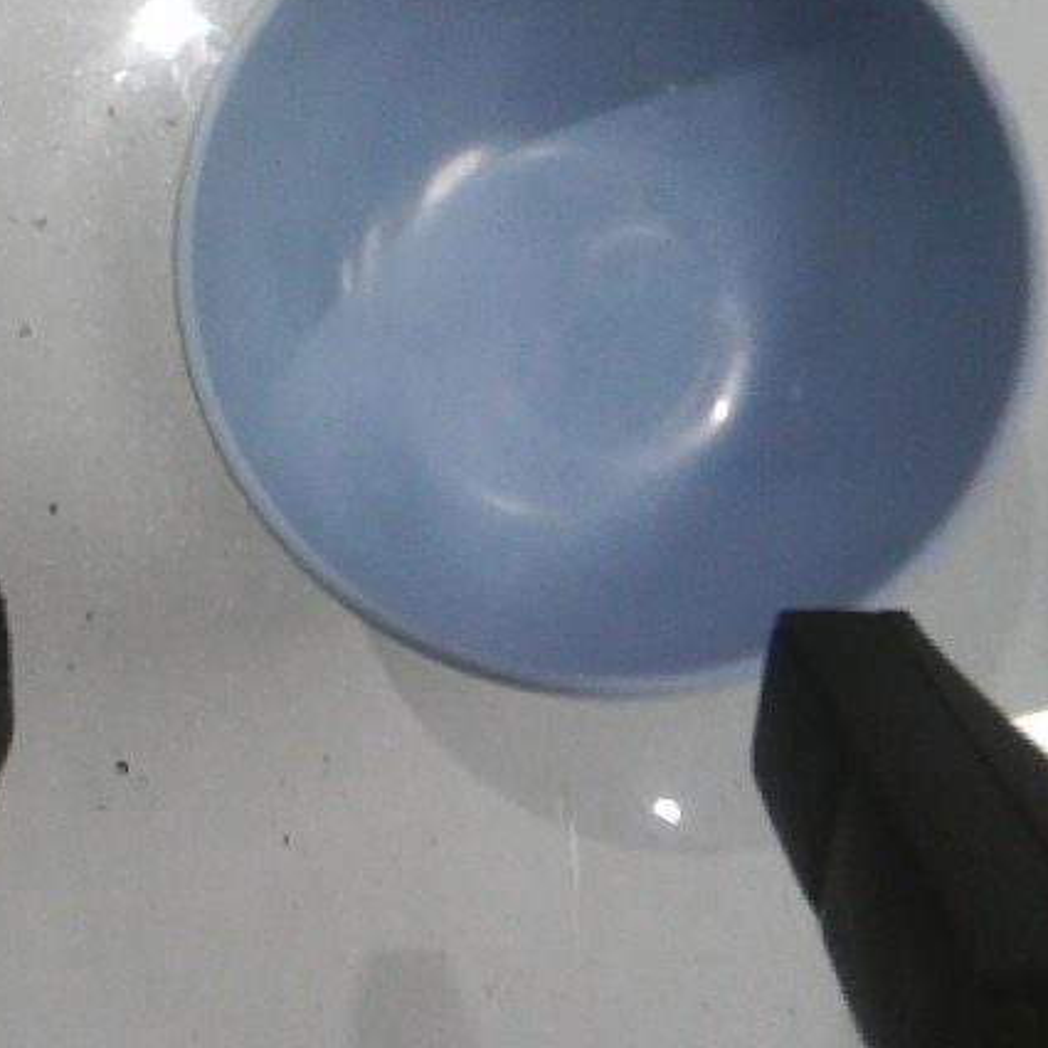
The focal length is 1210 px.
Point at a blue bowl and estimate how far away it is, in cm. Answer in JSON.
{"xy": [607, 252], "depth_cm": 24.6}
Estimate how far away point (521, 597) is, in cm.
22.4
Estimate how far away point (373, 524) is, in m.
0.228
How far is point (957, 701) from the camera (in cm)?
9.2
